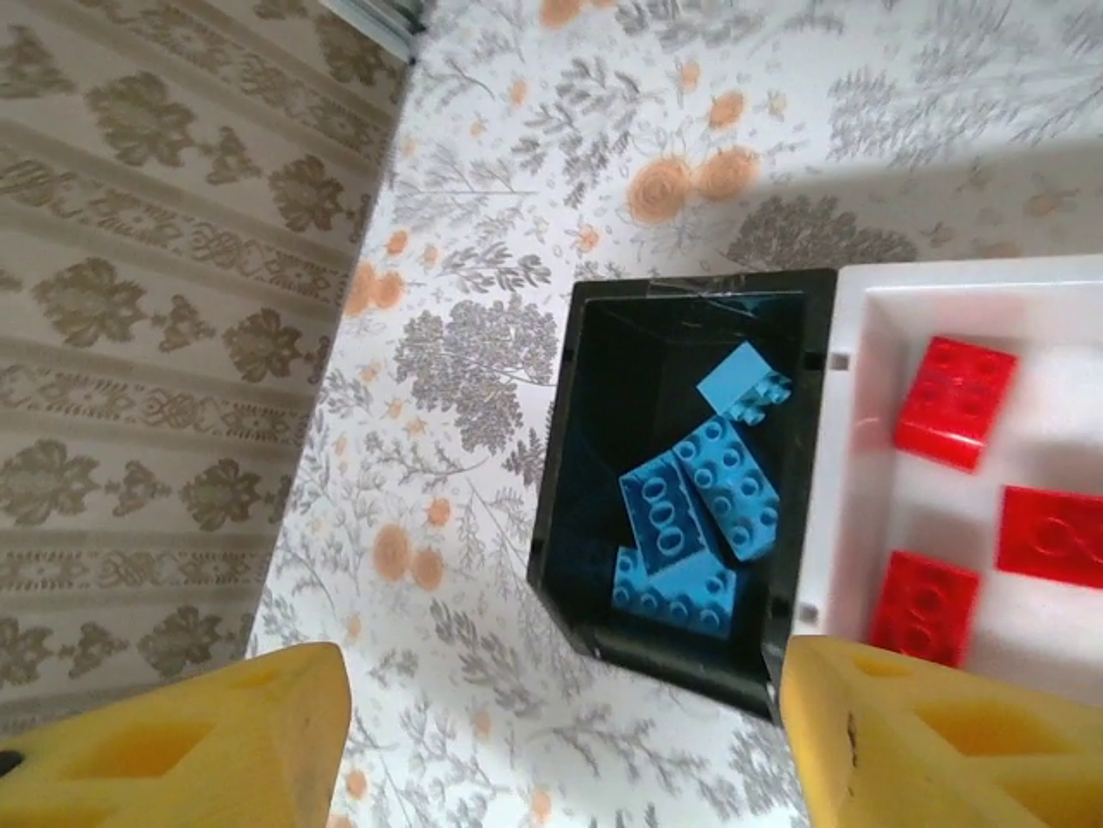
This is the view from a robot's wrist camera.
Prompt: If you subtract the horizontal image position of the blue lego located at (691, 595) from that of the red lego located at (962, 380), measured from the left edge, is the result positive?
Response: yes

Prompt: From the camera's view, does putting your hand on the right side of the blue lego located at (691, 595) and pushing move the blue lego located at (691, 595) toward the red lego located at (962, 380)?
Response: no

